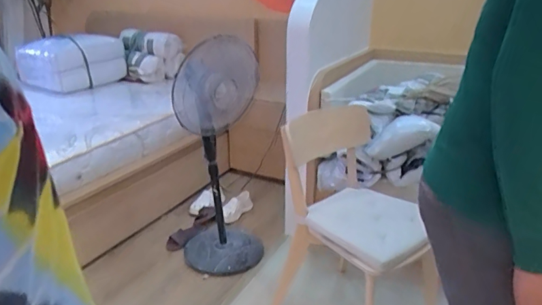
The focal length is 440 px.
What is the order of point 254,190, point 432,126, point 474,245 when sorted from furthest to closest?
1. point 254,190
2. point 432,126
3. point 474,245

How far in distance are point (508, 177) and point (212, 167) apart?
4.017ft

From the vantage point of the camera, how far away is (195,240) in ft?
6.734

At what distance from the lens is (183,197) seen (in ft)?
7.100

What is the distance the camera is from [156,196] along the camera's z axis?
7.197 ft

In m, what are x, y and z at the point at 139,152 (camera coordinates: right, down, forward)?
(-0.665, -0.002, 2.195)

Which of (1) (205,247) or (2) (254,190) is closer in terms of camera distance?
(1) (205,247)

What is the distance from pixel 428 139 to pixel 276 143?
0.938m

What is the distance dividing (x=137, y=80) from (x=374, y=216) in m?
1.866

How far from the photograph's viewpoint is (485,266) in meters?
0.714

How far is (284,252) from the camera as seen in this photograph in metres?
1.828

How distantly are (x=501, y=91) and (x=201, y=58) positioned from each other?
46.20 inches

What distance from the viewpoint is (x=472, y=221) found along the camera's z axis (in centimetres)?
72.8

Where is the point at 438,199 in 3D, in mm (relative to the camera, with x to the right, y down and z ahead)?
(311, 86, 806)

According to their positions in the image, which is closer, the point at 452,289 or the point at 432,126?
the point at 452,289

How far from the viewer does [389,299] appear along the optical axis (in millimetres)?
1674

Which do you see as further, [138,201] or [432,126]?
[138,201]

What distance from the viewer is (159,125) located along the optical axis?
2.167 metres

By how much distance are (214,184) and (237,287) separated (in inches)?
17.73

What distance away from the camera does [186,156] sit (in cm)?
214.3

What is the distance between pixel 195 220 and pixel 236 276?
499 millimetres

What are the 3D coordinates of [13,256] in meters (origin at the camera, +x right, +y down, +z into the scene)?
(-0.135, 0.055, 0.229)

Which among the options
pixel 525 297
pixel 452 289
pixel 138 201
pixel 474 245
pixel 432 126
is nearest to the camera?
pixel 525 297
